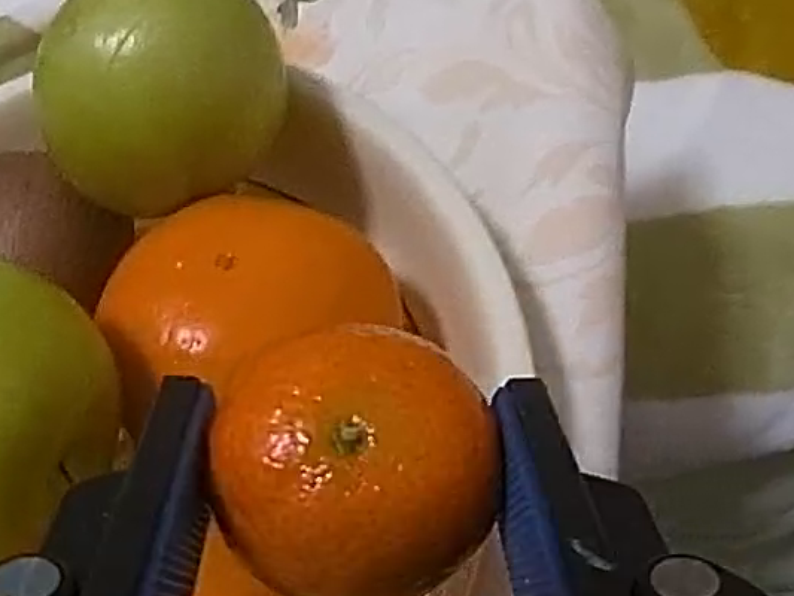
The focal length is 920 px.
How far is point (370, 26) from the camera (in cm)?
25.3
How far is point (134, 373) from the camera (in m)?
0.16
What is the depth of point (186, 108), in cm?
16.8
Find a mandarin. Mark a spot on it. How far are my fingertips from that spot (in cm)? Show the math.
Where the fingertips would meet: at (354, 432), depth ≈ 12.9 cm
Mandarin: at (356, 461), depth ≈ 10.4 cm
Ahead = object depth - fingertip depth = 10.4 - 12.9 = -2.5 cm
Right of the fingertips ≈ 0.0 cm
Down from the fingertips ≈ -0.4 cm
Distance = √(ahead² + right² + down²) = √((-2.5)² + 0.0² + (-0.4)²) = 2.5 cm
